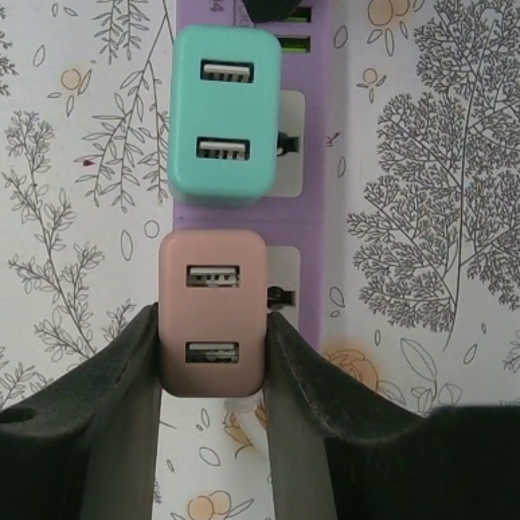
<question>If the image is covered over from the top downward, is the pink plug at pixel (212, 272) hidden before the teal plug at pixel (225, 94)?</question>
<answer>No</answer>
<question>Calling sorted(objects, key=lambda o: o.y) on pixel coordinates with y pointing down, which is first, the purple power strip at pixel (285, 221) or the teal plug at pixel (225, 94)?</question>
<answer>The teal plug</answer>
